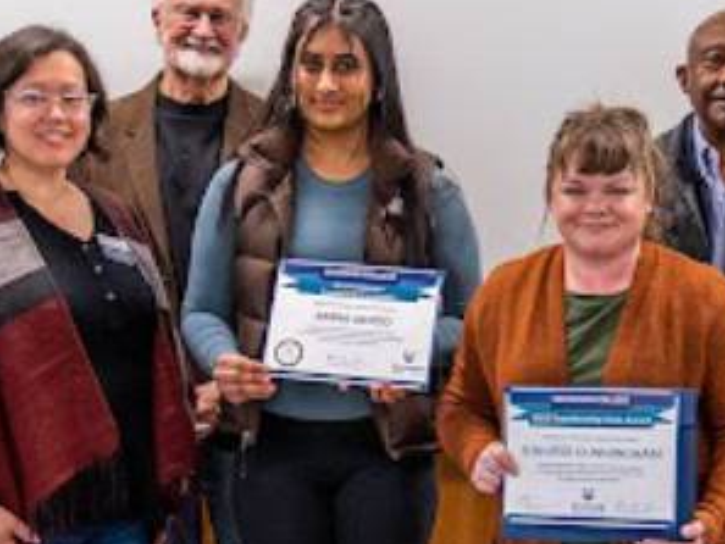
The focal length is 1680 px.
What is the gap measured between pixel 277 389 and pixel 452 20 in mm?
1287

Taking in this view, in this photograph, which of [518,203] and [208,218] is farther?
[518,203]

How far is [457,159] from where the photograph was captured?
12.6 ft

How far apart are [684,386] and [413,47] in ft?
5.01

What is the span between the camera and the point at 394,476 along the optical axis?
2.82 meters

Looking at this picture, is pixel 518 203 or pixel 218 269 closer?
pixel 218 269

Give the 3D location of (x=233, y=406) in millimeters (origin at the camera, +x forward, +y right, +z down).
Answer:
(2833, -215, 225)

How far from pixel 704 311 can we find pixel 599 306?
0.16 meters

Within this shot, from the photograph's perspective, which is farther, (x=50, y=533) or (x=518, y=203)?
(x=518, y=203)

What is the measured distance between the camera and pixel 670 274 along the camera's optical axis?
2.54m

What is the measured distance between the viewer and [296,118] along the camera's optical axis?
288 centimetres

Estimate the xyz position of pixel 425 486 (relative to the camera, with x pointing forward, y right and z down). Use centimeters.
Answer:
(288, 11, 37)

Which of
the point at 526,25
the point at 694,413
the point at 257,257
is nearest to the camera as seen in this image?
the point at 694,413

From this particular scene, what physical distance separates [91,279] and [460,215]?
0.62m

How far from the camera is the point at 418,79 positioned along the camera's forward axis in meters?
3.84

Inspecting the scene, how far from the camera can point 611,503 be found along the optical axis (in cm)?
246

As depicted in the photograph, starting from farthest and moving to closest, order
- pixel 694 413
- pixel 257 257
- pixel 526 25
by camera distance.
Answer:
pixel 526 25
pixel 257 257
pixel 694 413

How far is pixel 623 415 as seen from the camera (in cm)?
244

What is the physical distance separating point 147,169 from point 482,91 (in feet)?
2.70

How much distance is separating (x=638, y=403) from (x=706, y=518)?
0.67 feet

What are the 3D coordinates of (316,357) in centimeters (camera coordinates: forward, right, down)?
(275, -7, 14)

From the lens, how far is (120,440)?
281 centimetres

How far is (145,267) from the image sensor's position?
2899 millimetres
